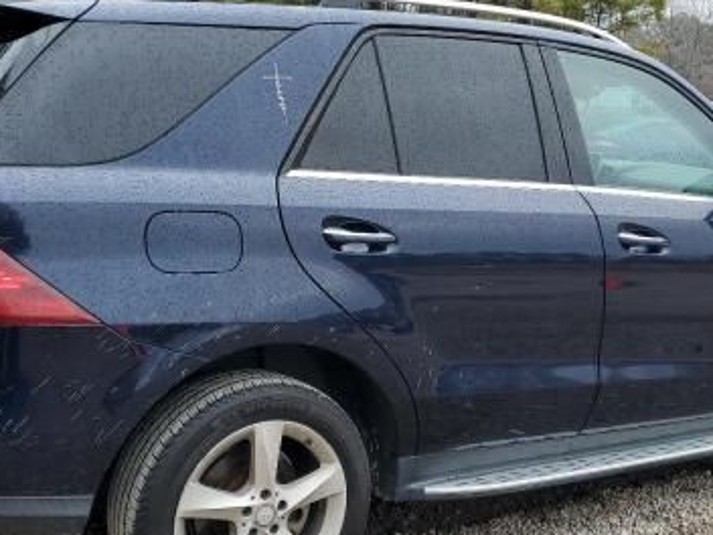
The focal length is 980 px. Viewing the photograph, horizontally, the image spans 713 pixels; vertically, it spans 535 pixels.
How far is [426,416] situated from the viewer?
9.58ft

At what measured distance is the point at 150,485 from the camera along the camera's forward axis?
2438 millimetres

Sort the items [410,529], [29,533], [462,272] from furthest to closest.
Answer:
[410,529] → [462,272] → [29,533]

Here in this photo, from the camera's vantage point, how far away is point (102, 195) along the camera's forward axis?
2.41 m

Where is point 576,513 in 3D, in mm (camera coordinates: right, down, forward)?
(826, 926, 3651)

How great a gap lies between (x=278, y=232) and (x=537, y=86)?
3.87ft

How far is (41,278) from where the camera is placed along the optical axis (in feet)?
7.58

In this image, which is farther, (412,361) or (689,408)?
(689,408)

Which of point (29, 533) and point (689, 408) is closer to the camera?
point (29, 533)

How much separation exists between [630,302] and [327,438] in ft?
3.96

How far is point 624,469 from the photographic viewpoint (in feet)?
11.0

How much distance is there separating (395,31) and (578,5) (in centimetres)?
3229

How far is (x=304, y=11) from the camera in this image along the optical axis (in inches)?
115

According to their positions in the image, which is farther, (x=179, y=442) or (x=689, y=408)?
(x=689, y=408)

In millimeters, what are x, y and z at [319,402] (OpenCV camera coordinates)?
(-103, 370, 2664)

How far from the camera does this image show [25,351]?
2.30m

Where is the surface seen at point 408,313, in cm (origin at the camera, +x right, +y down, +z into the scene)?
(15, 13, 281)

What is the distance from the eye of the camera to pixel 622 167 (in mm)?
3452

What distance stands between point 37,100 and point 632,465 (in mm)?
2264

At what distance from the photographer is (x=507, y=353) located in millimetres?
3032

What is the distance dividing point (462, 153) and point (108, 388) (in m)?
1.32

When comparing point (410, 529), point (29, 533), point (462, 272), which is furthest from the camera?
point (410, 529)

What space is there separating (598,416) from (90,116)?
6.35 ft
